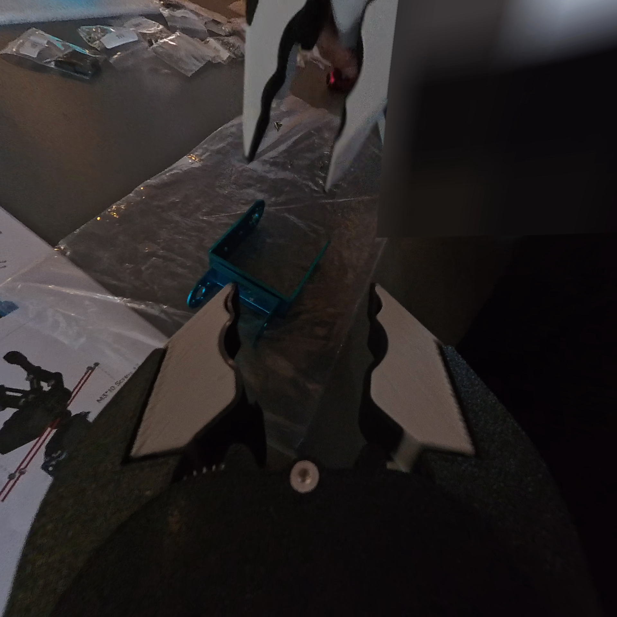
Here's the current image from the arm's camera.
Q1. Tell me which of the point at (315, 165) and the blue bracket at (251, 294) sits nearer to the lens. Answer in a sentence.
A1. The blue bracket at (251, 294) is closer to the camera.

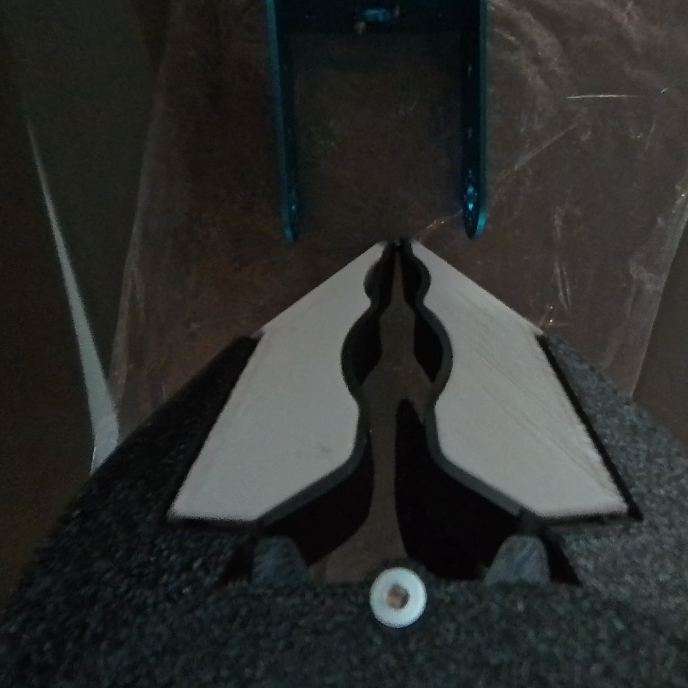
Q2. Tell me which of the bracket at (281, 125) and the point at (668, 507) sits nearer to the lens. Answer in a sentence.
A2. The point at (668, 507) is closer to the camera.

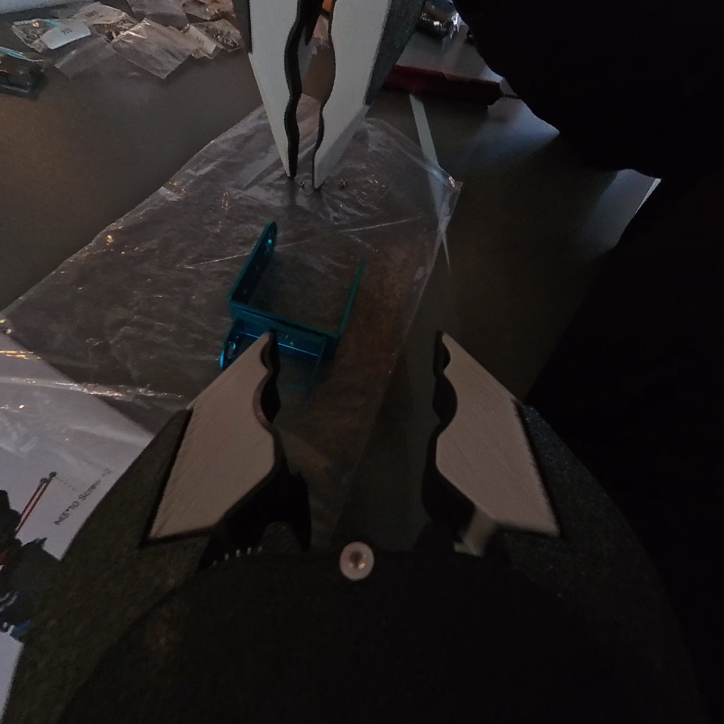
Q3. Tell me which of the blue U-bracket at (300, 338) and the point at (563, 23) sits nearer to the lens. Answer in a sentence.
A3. The blue U-bracket at (300, 338) is closer to the camera.

